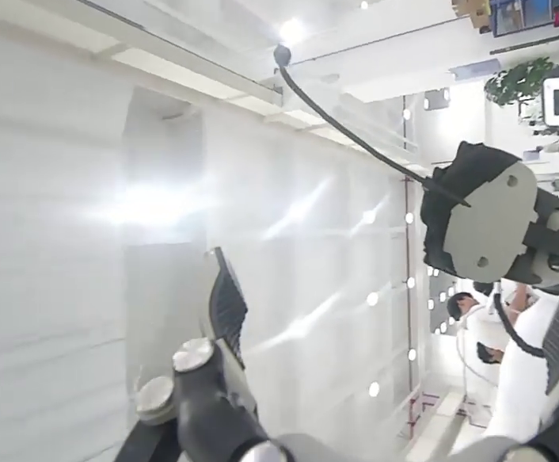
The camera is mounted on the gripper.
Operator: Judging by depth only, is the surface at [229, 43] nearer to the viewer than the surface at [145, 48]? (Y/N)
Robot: N.
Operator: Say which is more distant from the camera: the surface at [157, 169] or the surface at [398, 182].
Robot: The surface at [398, 182].
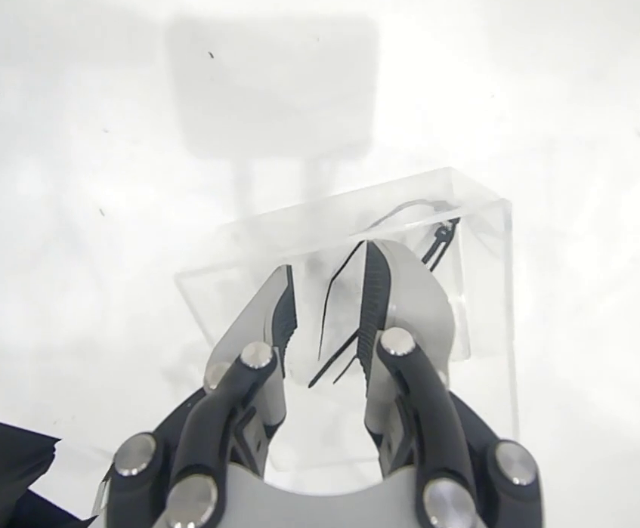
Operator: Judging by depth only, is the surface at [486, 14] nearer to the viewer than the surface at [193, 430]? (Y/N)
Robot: N.
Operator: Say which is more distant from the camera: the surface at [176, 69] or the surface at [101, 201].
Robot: The surface at [101, 201].
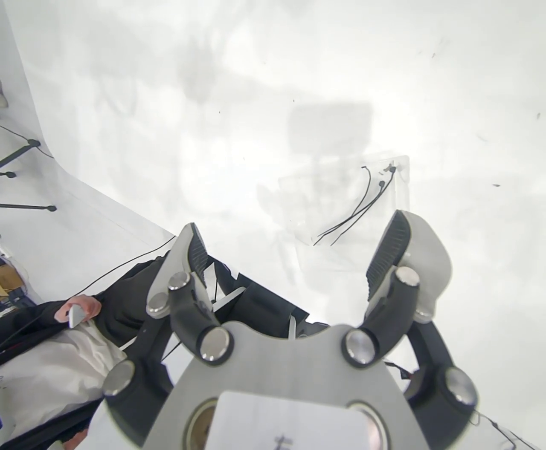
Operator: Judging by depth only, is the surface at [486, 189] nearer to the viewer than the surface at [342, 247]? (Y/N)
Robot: Y.
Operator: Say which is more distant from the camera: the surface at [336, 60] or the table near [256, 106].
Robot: The table near [256, 106].
